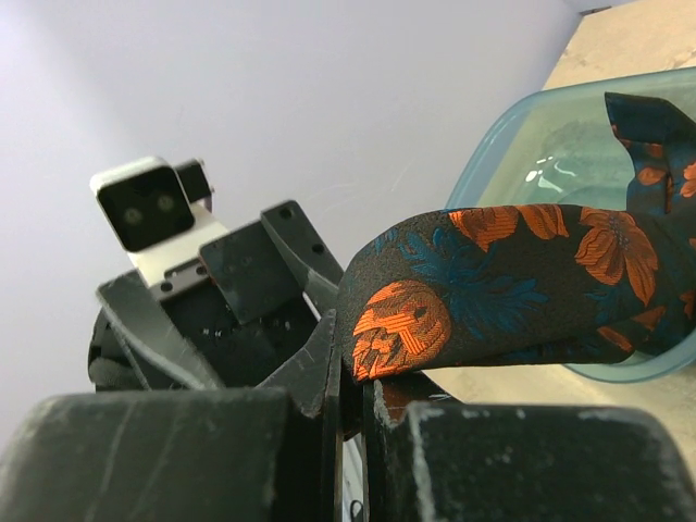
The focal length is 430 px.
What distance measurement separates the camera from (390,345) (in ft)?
0.279

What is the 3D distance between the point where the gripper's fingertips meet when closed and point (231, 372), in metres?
0.091

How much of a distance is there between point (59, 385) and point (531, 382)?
63.8 centimetres

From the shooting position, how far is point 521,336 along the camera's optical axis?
8.7 centimetres

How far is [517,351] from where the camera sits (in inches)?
3.48

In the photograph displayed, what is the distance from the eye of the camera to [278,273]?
23.5 centimetres

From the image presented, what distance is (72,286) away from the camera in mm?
574

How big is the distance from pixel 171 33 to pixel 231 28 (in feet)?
0.235

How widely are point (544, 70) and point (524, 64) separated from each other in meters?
0.036

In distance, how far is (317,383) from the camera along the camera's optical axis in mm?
85

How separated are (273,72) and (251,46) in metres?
0.040

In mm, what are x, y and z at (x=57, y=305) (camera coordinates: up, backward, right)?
(-51, -576, -408)

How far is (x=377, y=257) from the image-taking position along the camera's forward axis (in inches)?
3.83

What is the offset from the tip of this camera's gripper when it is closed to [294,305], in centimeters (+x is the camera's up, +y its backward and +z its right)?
(-0.2, -8.2, -3.2)

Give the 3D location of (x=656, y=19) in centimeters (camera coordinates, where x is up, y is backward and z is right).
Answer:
(28.6, -48.6, 34.4)

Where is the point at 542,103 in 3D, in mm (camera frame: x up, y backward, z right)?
(190, -492, 215)

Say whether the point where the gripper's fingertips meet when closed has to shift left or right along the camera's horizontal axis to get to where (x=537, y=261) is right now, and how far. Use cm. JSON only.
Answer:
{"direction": "right", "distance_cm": 4.2}

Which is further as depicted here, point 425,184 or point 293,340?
point 425,184

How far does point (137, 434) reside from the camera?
0.103 feet

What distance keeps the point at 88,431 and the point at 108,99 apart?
0.600 m

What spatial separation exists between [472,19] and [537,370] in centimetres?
48.5

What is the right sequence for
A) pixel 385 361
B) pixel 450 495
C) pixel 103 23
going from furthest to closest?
1. pixel 103 23
2. pixel 385 361
3. pixel 450 495

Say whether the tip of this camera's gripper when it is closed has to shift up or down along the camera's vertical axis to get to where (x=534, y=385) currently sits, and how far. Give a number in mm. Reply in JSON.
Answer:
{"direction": "down", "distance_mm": 104}

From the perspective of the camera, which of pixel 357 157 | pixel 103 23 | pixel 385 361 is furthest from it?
pixel 357 157

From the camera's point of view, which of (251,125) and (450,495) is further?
(251,125)

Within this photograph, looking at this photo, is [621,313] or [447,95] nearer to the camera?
[621,313]

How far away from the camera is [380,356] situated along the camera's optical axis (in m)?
0.085
